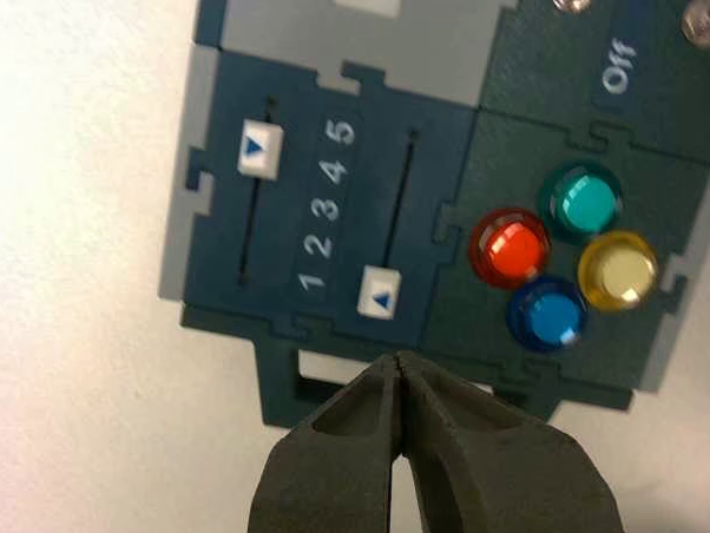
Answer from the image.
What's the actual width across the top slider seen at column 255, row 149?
Just about 0.5in.
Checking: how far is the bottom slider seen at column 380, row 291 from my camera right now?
I'd estimate 7.7in.
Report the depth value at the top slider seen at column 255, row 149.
It's roughly 7.1in from the lens.
